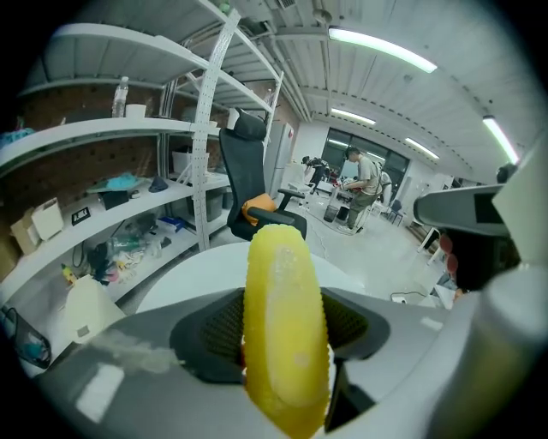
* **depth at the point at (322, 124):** 3.64 meters
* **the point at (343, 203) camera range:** 3.78 meters
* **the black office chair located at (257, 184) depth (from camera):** 0.95 meters
